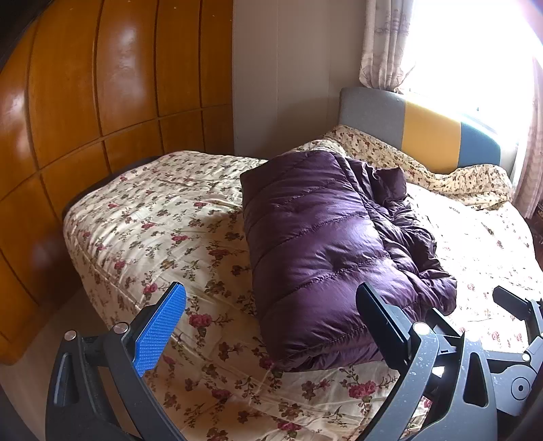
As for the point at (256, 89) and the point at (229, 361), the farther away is the point at (256, 89).
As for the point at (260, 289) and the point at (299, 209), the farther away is the point at (299, 209).
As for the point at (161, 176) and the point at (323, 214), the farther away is the point at (161, 176).
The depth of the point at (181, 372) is 7.9 in.
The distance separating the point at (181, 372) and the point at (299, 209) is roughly 10.5 in.
